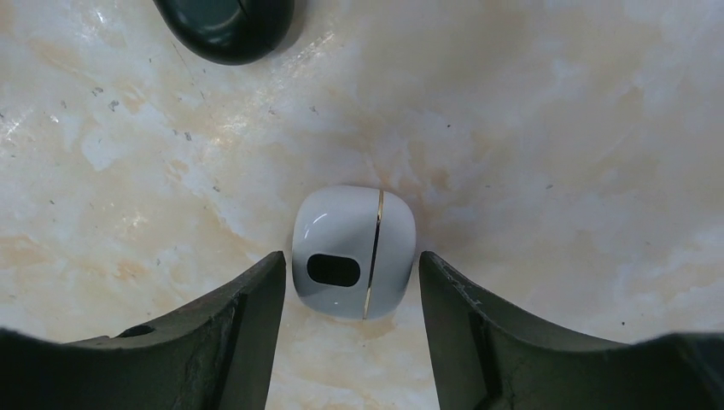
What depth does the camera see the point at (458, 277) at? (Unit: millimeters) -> approx. 112 mm
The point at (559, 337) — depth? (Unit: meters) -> approx. 0.066 m
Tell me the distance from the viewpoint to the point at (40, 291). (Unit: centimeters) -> approx. 17.1 cm
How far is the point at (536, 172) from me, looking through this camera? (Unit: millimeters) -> approx. 138 mm
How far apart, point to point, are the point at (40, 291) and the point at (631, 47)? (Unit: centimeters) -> approx. 26.1 cm
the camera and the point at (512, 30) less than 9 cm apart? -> nope
